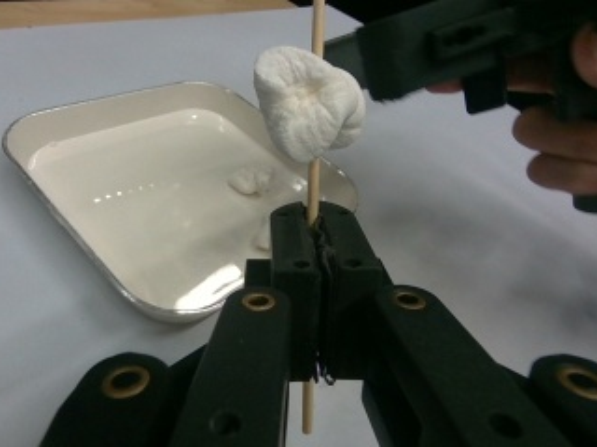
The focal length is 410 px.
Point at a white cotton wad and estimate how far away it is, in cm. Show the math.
Location: (310, 95)
Edge pixels: (289, 47), (329, 147)
Size in the image = sqrt((329 - 289)**2 + (147 - 47)**2) = 108 px
Real size ~ 2.5 cm
Depth = focal length * real size / size in the image = 410 * 2.5 / 108 = 9.5 cm
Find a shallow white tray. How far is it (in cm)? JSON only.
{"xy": [129, 157], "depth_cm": 23.6}
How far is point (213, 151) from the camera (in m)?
0.260
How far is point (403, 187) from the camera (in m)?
0.292
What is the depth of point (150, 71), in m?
0.313
